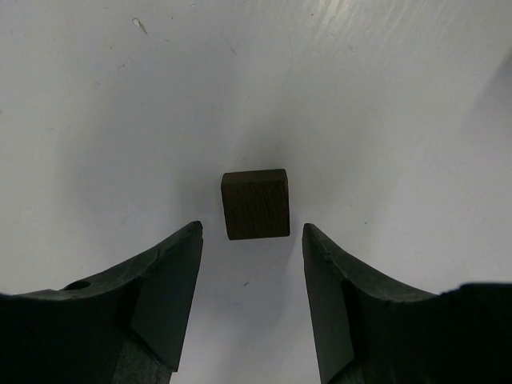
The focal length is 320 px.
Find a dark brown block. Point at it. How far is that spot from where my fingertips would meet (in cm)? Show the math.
Where the fingertips would meet: at (251, 229), depth ~ 14.9 cm
Dark brown block: at (254, 195), depth ~ 13.9 cm
Ahead = object depth - fingertip depth = 13.9 - 14.9 = -1.0 cm
Right of the fingertips ~ 0.2 cm
Down from the fingertips ~ -1.6 cm
Distance = sqrt(ahead**2 + right**2 + down**2) = sqrt((-1.0)**2 + 0.2**2 + (-1.6)**2) = 1.9 cm
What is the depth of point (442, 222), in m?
0.164
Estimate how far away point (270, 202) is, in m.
0.141
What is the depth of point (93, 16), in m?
0.118
